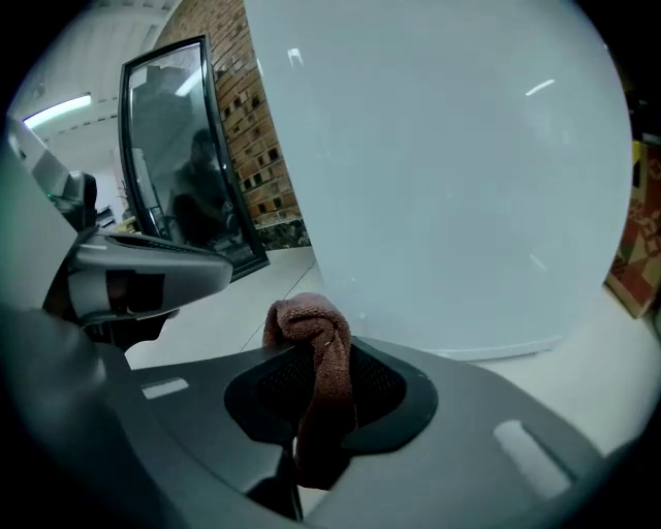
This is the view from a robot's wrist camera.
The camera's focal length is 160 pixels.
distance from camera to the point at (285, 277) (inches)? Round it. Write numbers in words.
seventeen inches
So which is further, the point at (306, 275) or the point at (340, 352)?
the point at (306, 275)
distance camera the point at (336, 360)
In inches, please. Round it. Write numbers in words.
three inches
